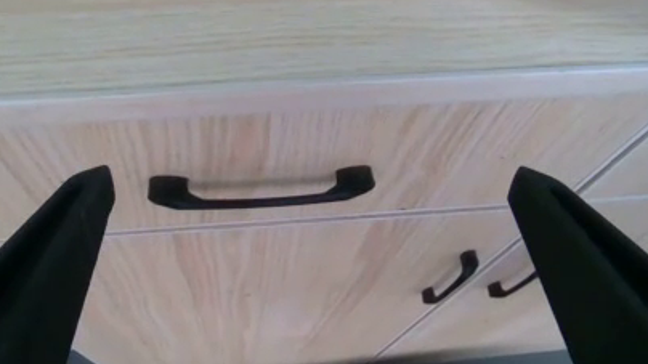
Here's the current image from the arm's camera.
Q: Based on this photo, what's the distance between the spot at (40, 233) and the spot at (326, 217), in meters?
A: 0.269 meters
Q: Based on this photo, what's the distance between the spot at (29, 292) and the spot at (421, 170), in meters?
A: 0.260 meters
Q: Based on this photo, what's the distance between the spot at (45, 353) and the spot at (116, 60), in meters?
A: 0.171 meters
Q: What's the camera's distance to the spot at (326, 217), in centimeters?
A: 36.2 centimeters
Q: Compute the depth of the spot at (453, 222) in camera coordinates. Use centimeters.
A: 40.3 centimeters
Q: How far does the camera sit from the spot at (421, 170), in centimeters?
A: 32.1 centimeters
